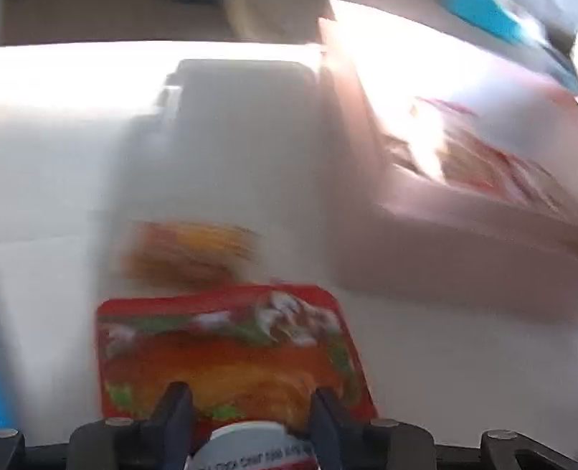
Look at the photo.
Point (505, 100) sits 386 millimeters from the camera.
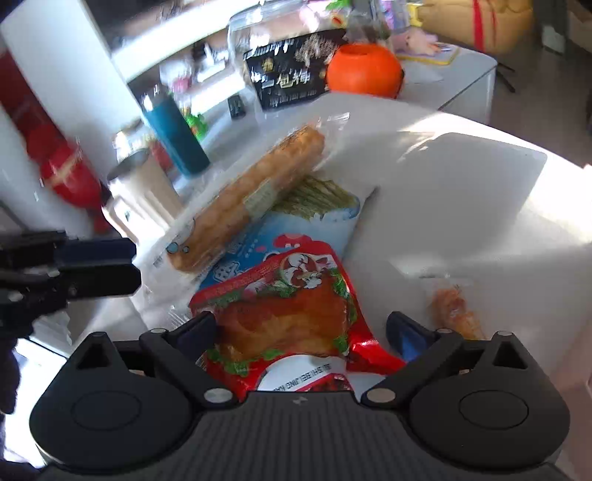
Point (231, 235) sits 191 millimeters from the camera.
